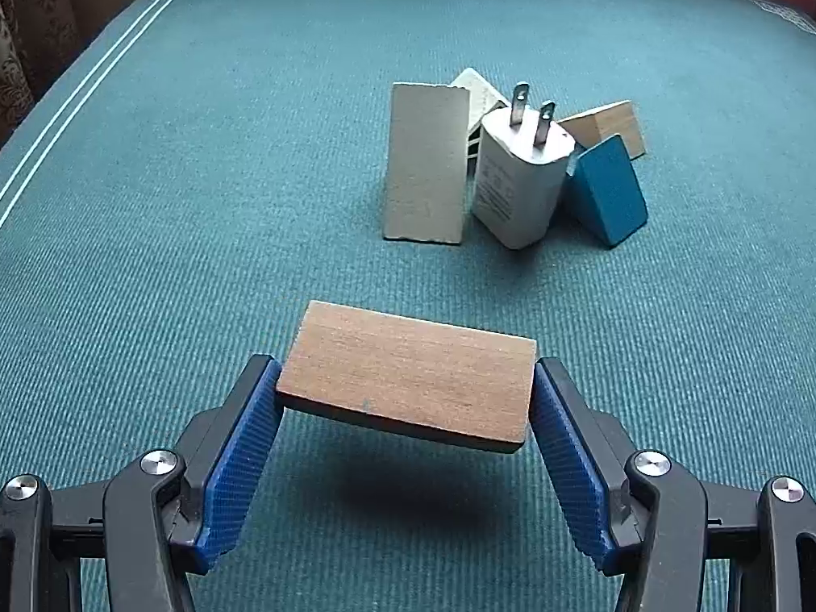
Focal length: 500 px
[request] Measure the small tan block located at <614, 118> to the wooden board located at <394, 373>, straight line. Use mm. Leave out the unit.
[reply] 170
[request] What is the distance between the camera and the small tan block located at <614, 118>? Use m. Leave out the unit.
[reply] 0.217
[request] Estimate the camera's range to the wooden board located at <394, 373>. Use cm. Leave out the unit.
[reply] 11.3
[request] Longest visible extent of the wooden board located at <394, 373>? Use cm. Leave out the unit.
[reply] 5.8
